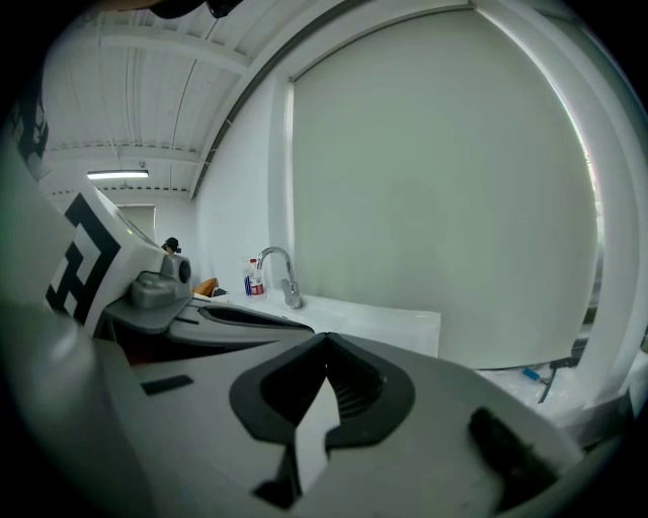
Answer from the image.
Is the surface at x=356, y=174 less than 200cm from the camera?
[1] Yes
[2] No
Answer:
[1]
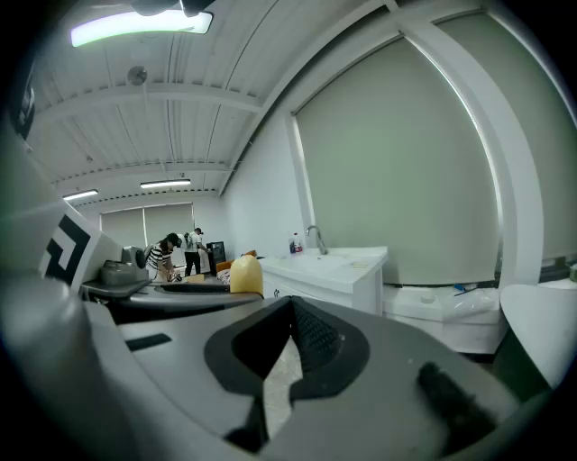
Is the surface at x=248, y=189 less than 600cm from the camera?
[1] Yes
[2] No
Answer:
[1]
